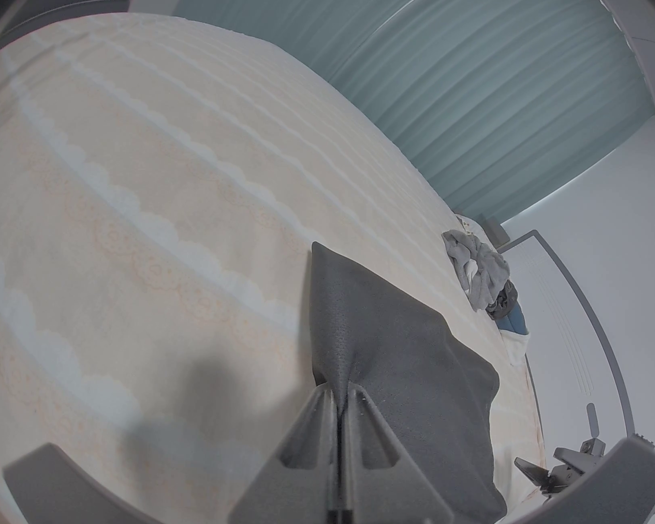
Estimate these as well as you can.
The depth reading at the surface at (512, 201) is 1.3 m.
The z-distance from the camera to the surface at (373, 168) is 0.4 m.
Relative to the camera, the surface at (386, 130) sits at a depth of 1.3 m.
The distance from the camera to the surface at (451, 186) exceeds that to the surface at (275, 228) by 1.3 m.
